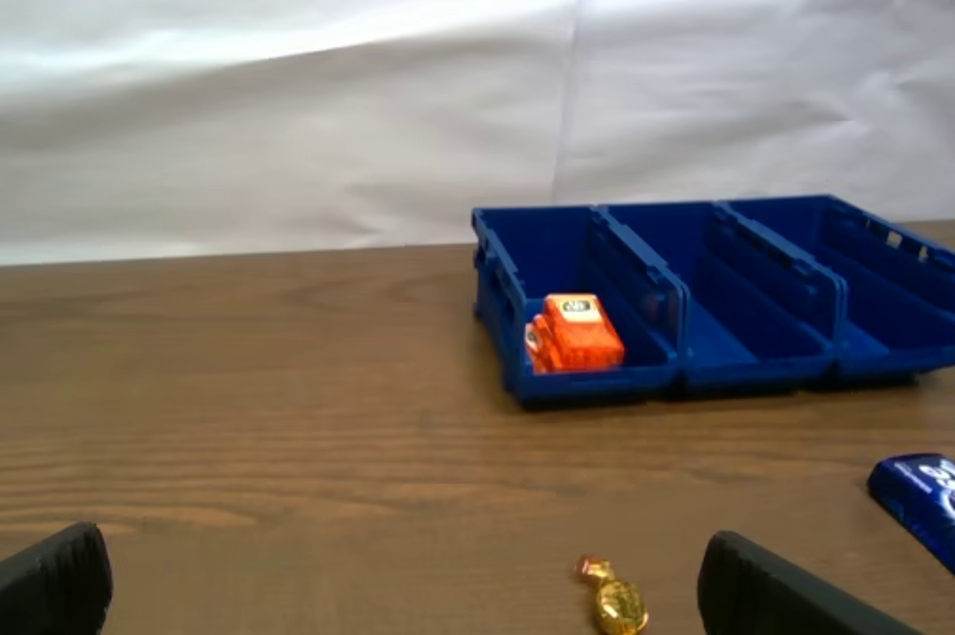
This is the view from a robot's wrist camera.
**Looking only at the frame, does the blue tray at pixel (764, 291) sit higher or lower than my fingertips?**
The blue tray at pixel (764, 291) is higher in the frame.

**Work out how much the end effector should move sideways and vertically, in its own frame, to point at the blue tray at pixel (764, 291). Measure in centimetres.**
The alignment correction needed for the blue tray at pixel (764, 291) in the gripper's own frame is 23.6 centimetres to the right and 8.3 centimetres down.

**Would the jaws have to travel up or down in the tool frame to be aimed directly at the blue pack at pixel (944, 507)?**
In the gripper frame, pointing straight at the blue pack at pixel (944, 507) requires the gripper to move down.

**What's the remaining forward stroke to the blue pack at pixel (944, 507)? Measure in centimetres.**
Around 17.0 centimetres forward.

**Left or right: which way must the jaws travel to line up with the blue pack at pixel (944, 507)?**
Hmm, right.

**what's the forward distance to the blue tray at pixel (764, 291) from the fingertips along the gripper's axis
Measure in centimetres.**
I'd say 33.6 centimetres.

